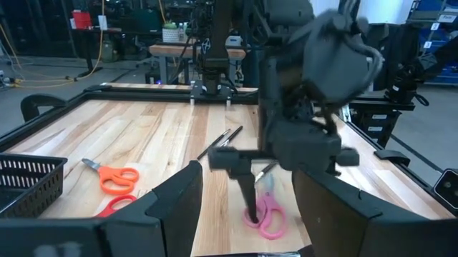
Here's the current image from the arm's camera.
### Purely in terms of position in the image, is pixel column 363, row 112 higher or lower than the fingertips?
In the image, pixel column 363, row 112 appears higher than the fingertips.

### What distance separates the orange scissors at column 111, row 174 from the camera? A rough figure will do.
That's 36 cm.

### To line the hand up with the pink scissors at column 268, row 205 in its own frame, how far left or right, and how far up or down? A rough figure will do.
Go 4 cm to the right and 16 cm down.

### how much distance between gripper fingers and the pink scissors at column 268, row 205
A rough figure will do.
Around 24 cm to the pink scissors at column 268, row 205.

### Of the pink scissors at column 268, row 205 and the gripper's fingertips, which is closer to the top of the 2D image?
The gripper's fingertips are nearer the top of the 2D image than the pink scissors at column 268, row 205.

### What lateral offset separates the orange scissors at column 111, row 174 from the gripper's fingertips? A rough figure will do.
Estimate: 20 cm to the left.

